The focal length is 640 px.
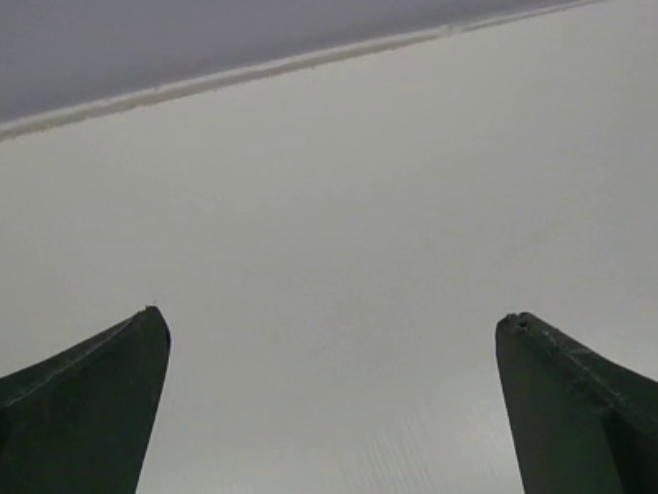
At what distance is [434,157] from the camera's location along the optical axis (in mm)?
537

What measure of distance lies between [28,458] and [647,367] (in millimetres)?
460

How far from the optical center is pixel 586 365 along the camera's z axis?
110 mm

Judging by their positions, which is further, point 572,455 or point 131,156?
point 131,156

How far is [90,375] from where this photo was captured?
0.12 m

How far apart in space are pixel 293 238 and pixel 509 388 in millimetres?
372

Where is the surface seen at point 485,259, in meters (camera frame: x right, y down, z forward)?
(0.122, 0.010, 0.496)

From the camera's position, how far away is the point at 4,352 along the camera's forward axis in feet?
1.51

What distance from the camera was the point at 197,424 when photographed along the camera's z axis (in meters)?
0.44

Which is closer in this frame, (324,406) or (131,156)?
(324,406)

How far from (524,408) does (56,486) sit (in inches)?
3.45

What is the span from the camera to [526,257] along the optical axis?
49.7 centimetres

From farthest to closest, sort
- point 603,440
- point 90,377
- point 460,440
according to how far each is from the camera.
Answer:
point 460,440, point 90,377, point 603,440

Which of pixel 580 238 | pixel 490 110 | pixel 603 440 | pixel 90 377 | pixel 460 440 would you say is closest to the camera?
pixel 603 440

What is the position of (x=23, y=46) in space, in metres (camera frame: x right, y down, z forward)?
(-0.231, -0.152, 0.490)

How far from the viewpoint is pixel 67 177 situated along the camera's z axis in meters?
0.53

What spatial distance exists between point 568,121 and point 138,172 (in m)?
0.37

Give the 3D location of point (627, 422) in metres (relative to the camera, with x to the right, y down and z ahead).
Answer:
(0.041, 0.024, 0.087)

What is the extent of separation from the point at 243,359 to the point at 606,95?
0.39 meters

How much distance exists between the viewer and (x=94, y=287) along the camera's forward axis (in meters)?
0.48

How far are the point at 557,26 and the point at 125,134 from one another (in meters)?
0.41

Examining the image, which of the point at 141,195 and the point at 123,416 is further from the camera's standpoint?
the point at 141,195

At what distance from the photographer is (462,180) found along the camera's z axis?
52.7 cm
